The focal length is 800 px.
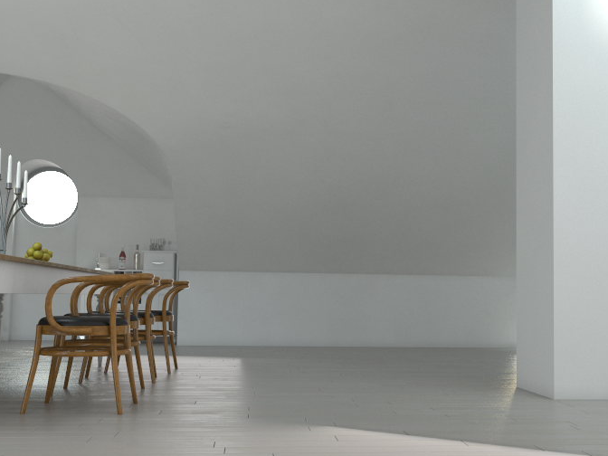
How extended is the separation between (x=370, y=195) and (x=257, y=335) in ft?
7.61

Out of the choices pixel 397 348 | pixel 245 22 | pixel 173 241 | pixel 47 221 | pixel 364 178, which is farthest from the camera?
pixel 47 221

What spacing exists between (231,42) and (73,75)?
5.03ft

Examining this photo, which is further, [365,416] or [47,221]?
[47,221]

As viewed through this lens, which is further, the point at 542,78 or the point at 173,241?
the point at 173,241

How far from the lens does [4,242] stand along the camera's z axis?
549cm

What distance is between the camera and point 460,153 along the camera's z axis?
8503 mm

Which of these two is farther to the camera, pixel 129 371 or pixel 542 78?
pixel 542 78

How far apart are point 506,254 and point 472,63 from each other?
3043mm

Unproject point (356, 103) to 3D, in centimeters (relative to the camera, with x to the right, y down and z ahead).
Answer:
(52, -123, 795)

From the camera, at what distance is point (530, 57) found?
551 cm

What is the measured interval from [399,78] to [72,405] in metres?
4.63

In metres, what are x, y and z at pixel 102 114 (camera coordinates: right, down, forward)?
(-2.12, -1.19, 8.57)

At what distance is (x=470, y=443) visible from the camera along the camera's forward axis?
3387 mm

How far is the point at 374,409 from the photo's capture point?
441 cm

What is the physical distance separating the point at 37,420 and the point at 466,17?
5149 mm

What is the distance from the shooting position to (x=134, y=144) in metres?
9.25

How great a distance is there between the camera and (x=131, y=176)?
10.4 m

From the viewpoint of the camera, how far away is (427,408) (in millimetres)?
4463

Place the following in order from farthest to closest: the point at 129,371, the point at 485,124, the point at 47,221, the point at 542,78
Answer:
the point at 47,221
the point at 485,124
the point at 542,78
the point at 129,371

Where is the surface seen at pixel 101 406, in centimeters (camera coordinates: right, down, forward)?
(-110, 98, 442)

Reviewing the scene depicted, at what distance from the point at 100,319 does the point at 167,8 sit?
3.75 meters

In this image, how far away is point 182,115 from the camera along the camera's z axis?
8.01m
